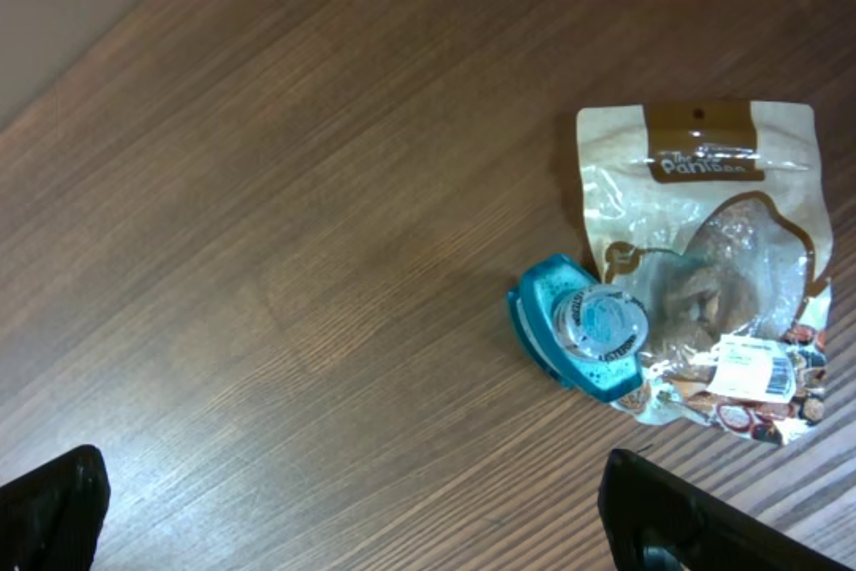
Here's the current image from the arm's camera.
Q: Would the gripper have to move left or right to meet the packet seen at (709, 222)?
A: I'm going with right.
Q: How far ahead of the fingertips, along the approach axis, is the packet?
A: Roughly 245 mm ahead of the tips.
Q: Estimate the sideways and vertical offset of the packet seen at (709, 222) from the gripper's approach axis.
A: Move the gripper 228 mm to the right and 29 mm down.
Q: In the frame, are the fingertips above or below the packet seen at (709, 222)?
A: The fingertips appear below the packet seen at (709, 222) in the frame.
